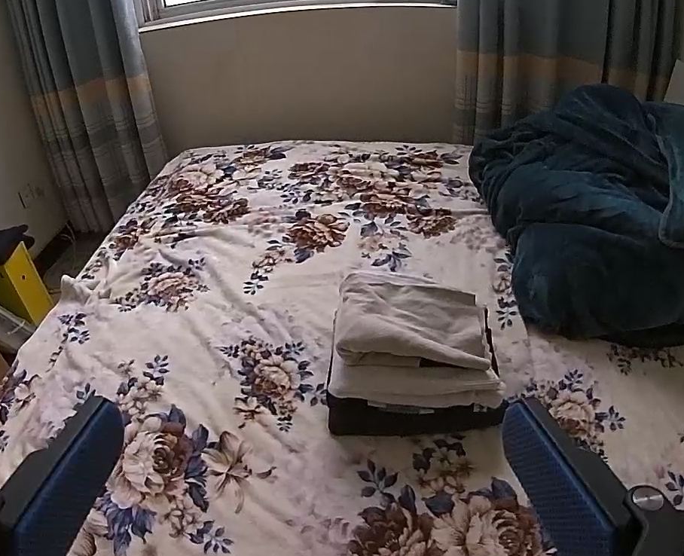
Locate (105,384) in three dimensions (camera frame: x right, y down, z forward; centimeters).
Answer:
(-44.7, 20.7, 77.2)

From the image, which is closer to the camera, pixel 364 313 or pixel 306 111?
pixel 364 313

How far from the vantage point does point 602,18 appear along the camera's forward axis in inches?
47.73

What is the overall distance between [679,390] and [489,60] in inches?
46.68

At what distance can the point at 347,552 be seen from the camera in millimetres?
549

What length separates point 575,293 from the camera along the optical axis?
0.793 metres

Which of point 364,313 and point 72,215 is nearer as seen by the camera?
point 364,313

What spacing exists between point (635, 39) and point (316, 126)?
1298mm

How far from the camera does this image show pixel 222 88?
1701mm

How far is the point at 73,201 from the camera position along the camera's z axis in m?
1.936

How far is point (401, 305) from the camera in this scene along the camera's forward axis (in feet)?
2.328

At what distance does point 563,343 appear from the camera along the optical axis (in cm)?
83.3

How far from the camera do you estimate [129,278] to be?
1.025m

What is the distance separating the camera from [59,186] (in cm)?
189.7

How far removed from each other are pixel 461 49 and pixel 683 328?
1.124 m

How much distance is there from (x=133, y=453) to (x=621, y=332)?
3.057ft

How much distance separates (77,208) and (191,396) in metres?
1.672

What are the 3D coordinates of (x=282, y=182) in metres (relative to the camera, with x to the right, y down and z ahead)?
(-0.178, -0.285, 1.343)

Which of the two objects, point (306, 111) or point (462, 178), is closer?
point (462, 178)

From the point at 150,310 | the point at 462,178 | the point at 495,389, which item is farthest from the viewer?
the point at 462,178

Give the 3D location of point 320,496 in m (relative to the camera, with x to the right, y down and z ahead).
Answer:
(-0.027, 0.321, 0.617)

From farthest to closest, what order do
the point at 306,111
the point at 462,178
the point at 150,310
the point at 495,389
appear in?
the point at 306,111 > the point at 462,178 > the point at 150,310 > the point at 495,389

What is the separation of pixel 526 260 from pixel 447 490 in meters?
0.506
